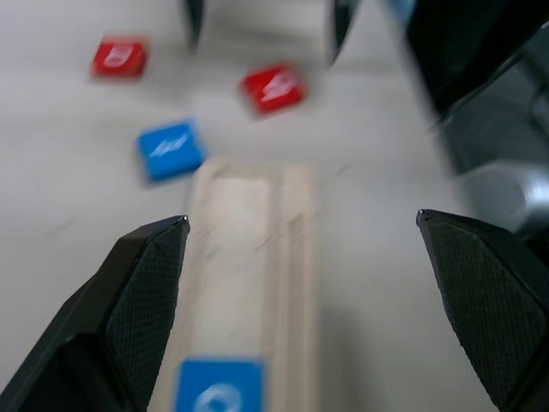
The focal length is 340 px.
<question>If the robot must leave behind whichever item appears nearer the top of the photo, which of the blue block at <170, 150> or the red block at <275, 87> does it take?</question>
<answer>the blue block</answer>
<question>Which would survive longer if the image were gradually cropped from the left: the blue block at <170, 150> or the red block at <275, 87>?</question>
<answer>the red block</answer>
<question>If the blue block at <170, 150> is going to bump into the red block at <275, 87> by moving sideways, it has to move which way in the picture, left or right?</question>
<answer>right</answer>
